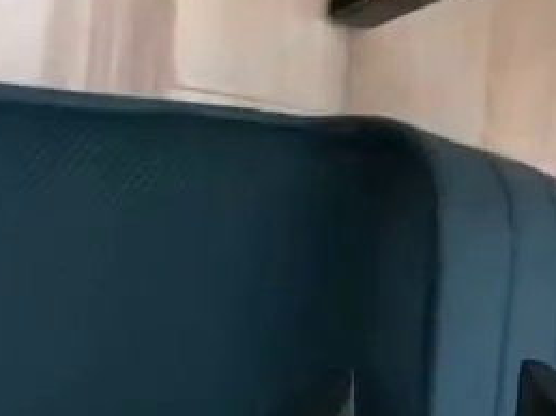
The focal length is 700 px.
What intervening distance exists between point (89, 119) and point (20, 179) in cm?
1.6

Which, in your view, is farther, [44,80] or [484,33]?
[484,33]

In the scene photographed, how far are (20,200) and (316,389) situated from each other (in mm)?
65

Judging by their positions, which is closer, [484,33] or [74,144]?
[74,144]

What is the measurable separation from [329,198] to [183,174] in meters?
0.029

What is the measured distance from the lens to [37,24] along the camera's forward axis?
0.483 ft

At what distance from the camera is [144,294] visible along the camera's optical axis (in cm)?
13.4

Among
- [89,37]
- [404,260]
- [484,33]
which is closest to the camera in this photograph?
[404,260]

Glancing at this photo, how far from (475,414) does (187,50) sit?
99 millimetres

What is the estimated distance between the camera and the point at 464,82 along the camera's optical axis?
20.0 cm

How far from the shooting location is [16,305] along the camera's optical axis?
0.125 metres

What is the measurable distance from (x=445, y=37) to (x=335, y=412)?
14.1cm

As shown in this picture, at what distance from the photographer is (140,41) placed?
0.156 meters

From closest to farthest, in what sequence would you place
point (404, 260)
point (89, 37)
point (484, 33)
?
point (404, 260)
point (89, 37)
point (484, 33)

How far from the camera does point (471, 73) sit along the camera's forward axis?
201 mm

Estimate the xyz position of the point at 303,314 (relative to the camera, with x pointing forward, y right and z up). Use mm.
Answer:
(140, 6, -22)

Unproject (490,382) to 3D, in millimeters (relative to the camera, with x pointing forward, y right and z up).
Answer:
(124, 40, -33)

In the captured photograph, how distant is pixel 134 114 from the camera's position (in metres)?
0.136

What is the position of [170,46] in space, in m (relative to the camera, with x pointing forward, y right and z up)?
(0.159, -0.023, 0.035)

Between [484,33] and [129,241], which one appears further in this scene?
[484,33]

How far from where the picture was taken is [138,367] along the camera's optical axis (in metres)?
0.134

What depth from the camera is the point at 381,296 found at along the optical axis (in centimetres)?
12.7

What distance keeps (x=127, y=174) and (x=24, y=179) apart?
1.8 cm
